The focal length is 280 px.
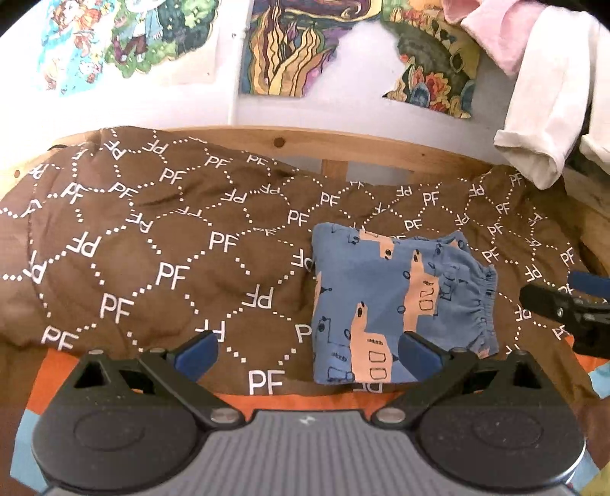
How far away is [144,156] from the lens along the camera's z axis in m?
0.331

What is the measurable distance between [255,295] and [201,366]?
18.6cm

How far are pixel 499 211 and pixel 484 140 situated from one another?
0.266 meters

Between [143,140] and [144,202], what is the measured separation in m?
0.131

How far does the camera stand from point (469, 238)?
40.7 cm

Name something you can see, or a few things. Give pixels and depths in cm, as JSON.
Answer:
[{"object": "wooden bed rail", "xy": [343, 147], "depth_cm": 48.5}]

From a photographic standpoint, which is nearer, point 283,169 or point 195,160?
point 195,160

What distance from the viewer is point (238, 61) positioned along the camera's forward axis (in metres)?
0.427

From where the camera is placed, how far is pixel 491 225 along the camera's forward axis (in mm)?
412

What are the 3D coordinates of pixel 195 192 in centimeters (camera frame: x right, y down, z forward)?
(-15.1, -9.6, 34.9)

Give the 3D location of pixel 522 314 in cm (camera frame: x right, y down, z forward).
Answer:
(29.3, 6.9, 30.1)

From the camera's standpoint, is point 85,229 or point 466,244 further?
point 466,244

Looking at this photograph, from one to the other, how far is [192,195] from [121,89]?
363 mm

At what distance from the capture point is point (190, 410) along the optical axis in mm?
59

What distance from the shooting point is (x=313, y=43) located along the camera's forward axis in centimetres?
42.9

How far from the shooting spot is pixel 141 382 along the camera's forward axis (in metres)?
0.078

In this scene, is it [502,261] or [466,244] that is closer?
[466,244]

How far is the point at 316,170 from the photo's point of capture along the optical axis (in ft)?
1.650
